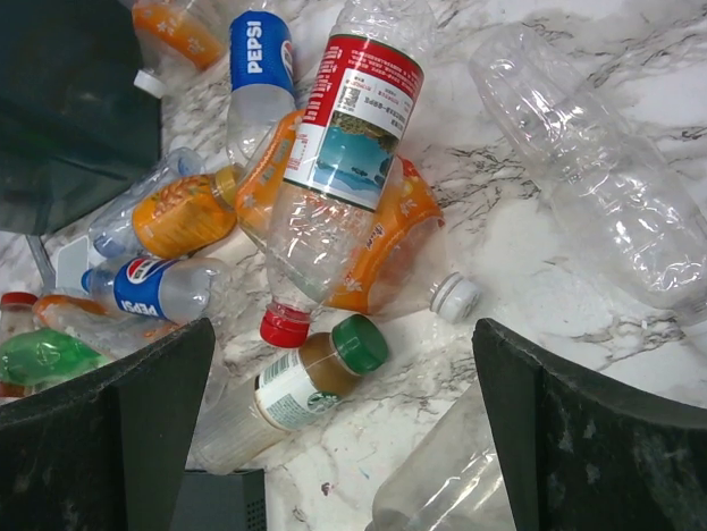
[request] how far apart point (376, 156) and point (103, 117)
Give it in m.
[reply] Just about 0.344 metres.
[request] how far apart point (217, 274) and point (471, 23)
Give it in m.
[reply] Just about 0.282 metres.
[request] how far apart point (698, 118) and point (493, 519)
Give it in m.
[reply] Just about 0.259 metres.
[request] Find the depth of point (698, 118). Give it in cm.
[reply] It's roughly 25.4 centimetres from the lens.
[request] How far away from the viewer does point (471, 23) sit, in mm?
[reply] Point (471, 23) sits about 344 millimetres away.
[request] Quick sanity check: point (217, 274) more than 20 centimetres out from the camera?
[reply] Yes
